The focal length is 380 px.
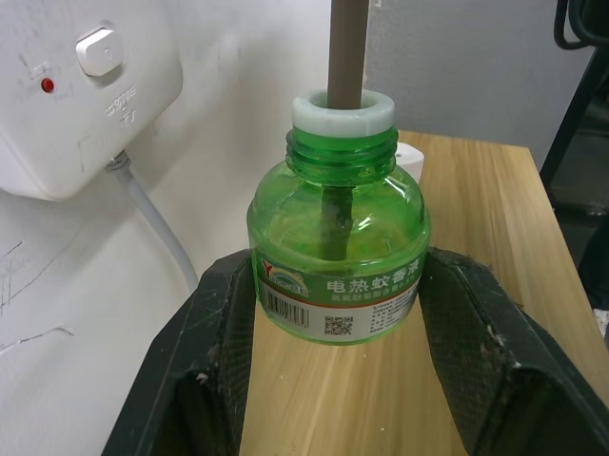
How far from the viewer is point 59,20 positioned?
110 mm

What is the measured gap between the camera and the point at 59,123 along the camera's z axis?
0.383 feet

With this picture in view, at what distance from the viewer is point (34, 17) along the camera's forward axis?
104 mm

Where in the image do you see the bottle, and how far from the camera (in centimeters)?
[338,238], 7.9 centimeters

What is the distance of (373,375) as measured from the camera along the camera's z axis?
10.46 inches

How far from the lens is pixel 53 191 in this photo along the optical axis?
120mm

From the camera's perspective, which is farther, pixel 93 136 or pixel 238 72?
pixel 238 72

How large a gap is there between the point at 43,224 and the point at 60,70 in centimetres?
6.6

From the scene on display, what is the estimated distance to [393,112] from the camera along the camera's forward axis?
0.248 feet

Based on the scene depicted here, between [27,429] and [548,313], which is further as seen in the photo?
[548,313]

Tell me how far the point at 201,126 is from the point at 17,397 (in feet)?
0.553

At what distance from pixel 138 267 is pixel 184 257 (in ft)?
0.082

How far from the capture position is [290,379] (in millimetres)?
265

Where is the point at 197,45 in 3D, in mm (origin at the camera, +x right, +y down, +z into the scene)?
(-61, -104, 220)

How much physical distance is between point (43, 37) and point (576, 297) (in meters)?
0.389

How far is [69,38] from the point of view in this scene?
115 mm

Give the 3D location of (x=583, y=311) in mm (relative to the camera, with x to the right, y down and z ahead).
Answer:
(233, 74, 303)

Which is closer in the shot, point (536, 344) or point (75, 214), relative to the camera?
point (536, 344)
